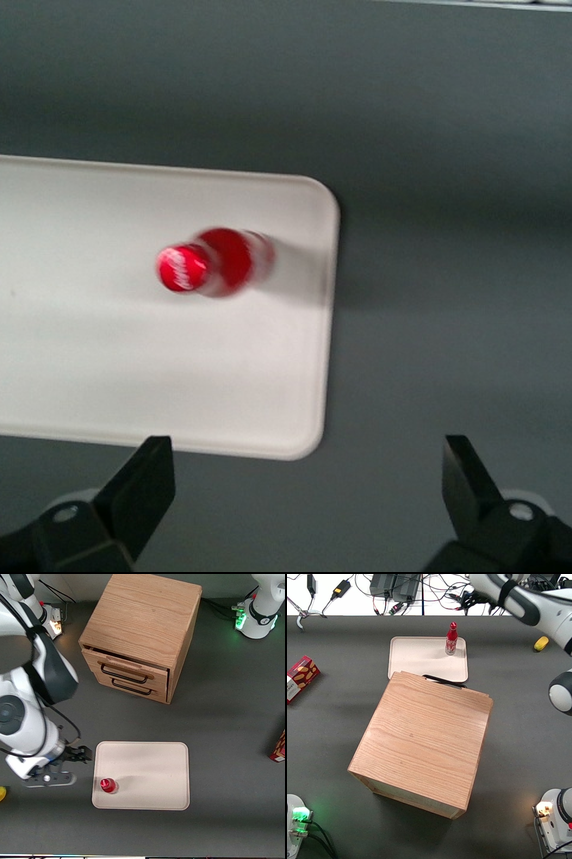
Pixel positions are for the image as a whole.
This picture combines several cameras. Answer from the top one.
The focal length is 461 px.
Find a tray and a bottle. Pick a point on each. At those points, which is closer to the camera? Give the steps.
Tray: at (65, 347), depth ≈ 44.4 cm
Bottle: at (213, 263), depth ≈ 27.2 cm
Comparison: 27.2 < 44.4
Closer to the camera: bottle
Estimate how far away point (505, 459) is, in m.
0.450
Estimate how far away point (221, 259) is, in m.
0.285
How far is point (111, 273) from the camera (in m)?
0.438
